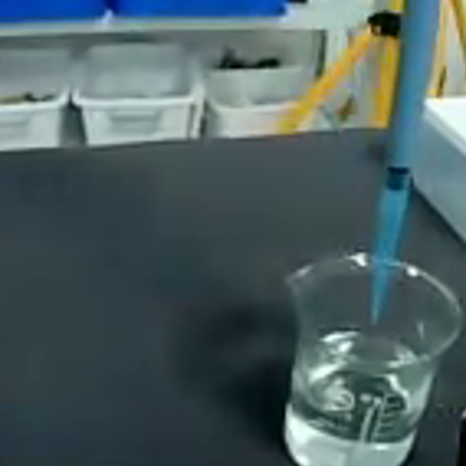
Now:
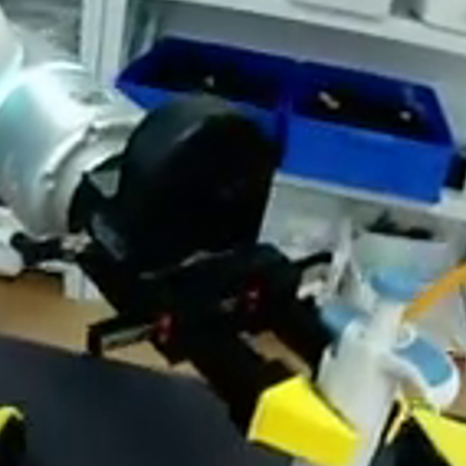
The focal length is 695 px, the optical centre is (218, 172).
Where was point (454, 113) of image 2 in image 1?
out of view
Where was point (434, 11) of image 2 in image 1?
out of view
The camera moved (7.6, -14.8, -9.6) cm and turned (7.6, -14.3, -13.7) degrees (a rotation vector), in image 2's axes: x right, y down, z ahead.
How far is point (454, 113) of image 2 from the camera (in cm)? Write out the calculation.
Same point in image 1: out of view, so can't triangulate
Depth by eye: about 216.0 cm
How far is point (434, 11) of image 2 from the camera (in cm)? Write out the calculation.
Same point in image 1: out of view, so can't triangulate
Depth by eye: about 152.9 cm
